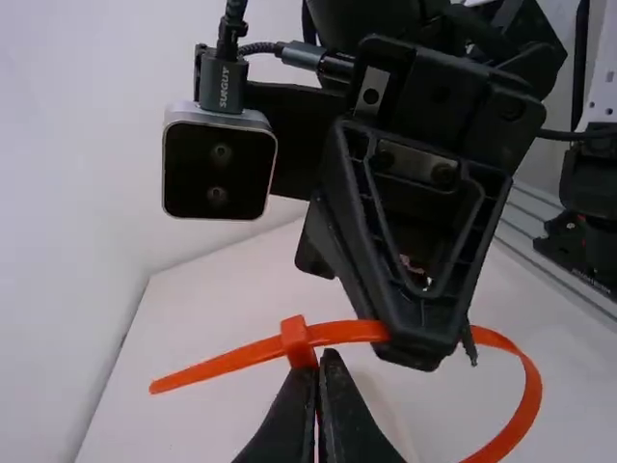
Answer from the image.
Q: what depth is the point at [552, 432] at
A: 339 mm.
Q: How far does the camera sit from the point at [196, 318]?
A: 687 mm.
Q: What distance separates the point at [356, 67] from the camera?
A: 138 mm.
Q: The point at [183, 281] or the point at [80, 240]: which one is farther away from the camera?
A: The point at [183, 281].
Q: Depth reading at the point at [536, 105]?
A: 122 mm.
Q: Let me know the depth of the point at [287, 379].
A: 77 mm.
